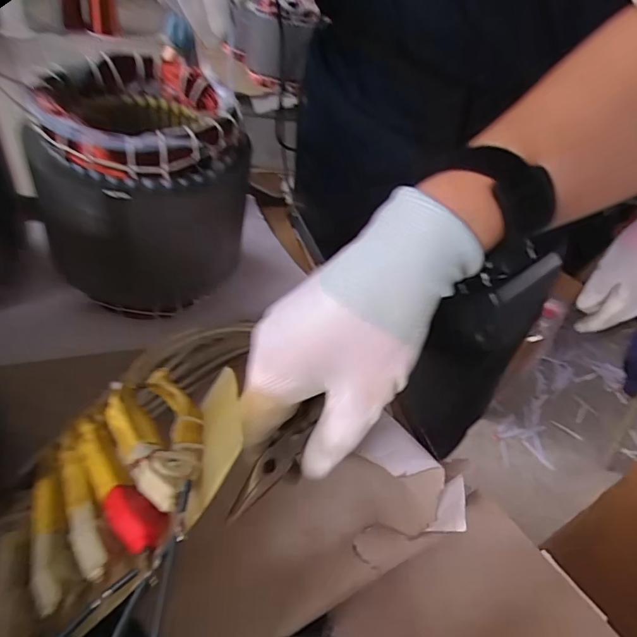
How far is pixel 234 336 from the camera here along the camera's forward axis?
0.364 metres

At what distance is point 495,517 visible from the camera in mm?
293

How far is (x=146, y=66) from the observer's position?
0.361 m

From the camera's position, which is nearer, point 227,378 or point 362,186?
point 227,378

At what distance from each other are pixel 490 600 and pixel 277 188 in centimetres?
128.1

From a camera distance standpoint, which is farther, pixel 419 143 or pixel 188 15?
pixel 419 143

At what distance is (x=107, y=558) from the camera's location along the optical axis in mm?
185

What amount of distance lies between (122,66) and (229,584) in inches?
14.54

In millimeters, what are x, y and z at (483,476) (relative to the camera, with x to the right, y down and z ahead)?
(501, 480, 1409)

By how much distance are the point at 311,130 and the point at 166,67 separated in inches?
7.59

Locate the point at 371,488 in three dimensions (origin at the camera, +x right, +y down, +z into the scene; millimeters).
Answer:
(33, 108, 295)

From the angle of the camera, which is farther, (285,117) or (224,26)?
(285,117)

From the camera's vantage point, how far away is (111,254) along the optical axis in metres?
0.326

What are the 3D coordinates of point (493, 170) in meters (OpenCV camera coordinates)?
(0.092, -0.078, 0.245)

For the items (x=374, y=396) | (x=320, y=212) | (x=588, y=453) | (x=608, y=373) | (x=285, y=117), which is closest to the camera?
(x=374, y=396)

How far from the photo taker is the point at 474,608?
0.255 meters

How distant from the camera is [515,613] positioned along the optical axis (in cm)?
25.4

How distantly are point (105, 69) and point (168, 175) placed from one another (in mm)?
128

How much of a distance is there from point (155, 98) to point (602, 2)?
0.486 metres

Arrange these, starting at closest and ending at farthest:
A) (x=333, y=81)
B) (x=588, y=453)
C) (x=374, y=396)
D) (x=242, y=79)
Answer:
(x=374, y=396)
(x=333, y=81)
(x=242, y=79)
(x=588, y=453)

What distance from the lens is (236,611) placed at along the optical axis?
0.765 ft

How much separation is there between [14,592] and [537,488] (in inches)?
58.60

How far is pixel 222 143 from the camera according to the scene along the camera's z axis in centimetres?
31.5
